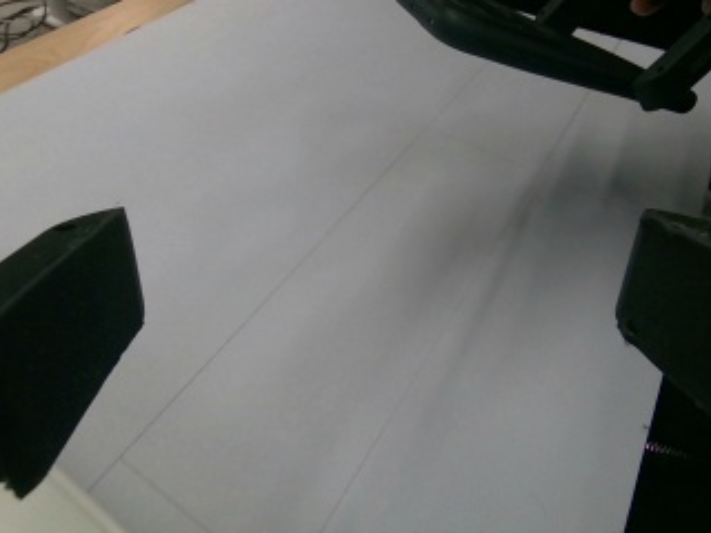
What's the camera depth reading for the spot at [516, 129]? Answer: 386 mm, roughly.
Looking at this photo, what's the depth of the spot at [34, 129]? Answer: I'd say 355 mm.
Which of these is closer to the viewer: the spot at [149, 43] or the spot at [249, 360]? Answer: It's the spot at [249, 360].
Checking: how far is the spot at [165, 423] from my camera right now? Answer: Around 226 mm.
